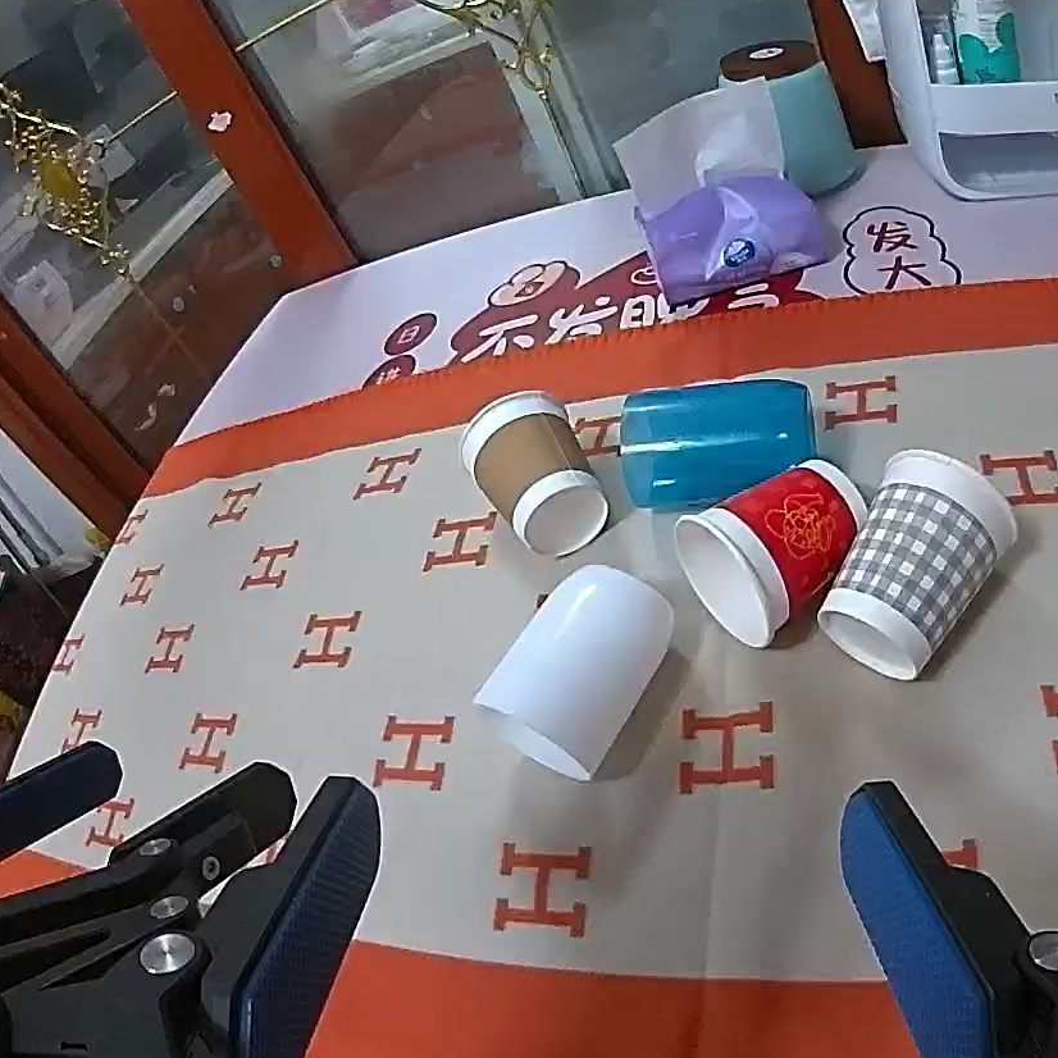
Question: How much length does the white cup located at x=571, y=676 have? (Unit: inches) Reply in plain English.
Answer: The physical length of the white cup located at x=571, y=676 comes to roughly 4.4 inches.

Question: Which one is closer up, the purple tissue pack located at x=735, y=231 or the white cup located at x=571, y=676? Reply in plain English.
Answer: Of the purple tissue pack located at x=735, y=231 and the white cup located at x=571, y=676, the camera is closer to the white cup.

Question: How much jaw opening does the white cup located at x=571, y=676 require? (Unit: inches) Reply in plain English.
Answer: The span of the white cup located at x=571, y=676 from edge to edge is 2.6 inches.

Question: Depth-wise, the red cup located at x=770, y=548 or the blue cup located at x=692, y=445: which comes first? Reply in plain English.
Answer: Of the blue cup located at x=692, y=445 and the red cup located at x=770, y=548, the one nearer the lens is the red cup.

